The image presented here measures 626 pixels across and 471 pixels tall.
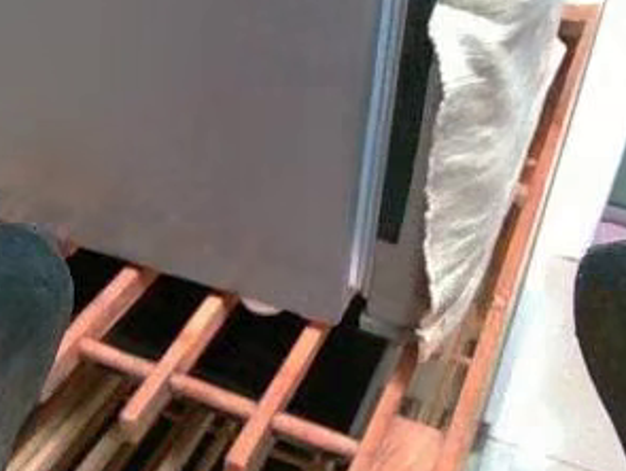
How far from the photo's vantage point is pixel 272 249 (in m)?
0.369

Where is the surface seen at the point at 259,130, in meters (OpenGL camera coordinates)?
(-0.021, 0.041, -0.337)

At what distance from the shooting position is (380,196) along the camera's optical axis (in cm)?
33.1

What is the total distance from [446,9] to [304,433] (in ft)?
0.565

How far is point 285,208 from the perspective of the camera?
0.353 meters

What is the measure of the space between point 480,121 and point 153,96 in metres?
0.131

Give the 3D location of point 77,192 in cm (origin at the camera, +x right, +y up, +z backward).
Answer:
(-11.1, 2.0, -39.7)

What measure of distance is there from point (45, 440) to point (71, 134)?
0.254m

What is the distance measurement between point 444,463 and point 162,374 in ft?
0.395

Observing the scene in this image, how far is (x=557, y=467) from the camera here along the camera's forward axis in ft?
3.808

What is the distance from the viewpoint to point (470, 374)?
393 mm

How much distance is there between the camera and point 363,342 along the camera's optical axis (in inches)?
15.42

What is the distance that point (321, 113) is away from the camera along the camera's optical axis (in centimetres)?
32.1

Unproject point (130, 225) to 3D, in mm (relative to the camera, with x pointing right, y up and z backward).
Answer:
(-85, 4, -396)

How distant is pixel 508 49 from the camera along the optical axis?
314mm

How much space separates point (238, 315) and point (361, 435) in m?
0.090

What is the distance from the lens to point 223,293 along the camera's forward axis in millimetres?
406

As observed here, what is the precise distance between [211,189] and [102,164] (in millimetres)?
56
